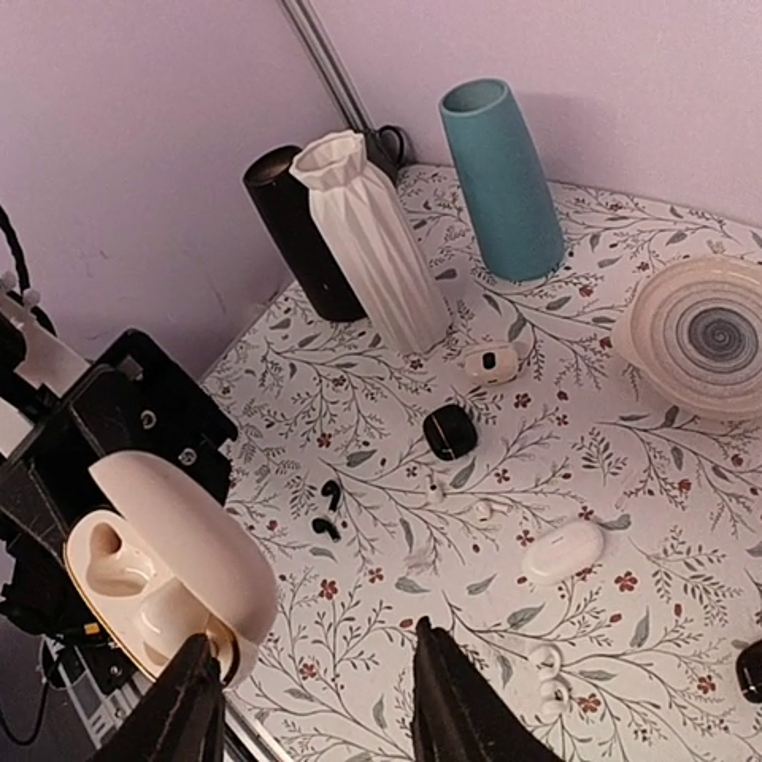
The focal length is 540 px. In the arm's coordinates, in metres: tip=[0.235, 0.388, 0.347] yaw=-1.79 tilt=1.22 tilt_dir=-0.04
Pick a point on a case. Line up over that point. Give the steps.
Case: at (181, 556)
Where the gripper would land: (525, 725)
Offset right in the image ≈ -0.016 m
Offset up in the image ≈ 0.016 m
Image right, in the arm's axes = (cos(yaw), sin(yaw)) = (cos(-1.79), sin(-1.79)) = (-0.217, -0.976)
Image up, in the arm's axes = (-sin(yaw), cos(yaw)) = (0.976, -0.217)
Move = offset right · image right + offset up · image up = -0.016 · (-0.217, -0.976) + 0.016 · (0.976, -0.217) = (0.019, 0.012) m
Goal = tip + move = (0.235, 0.388) + (0.019, 0.012) = (0.254, 0.400) m
Length of the move = √(0.019² + 0.012²) = 0.022 m
Already lined up (within 0.02 m)? 0.022 ≥ 0.02, so no
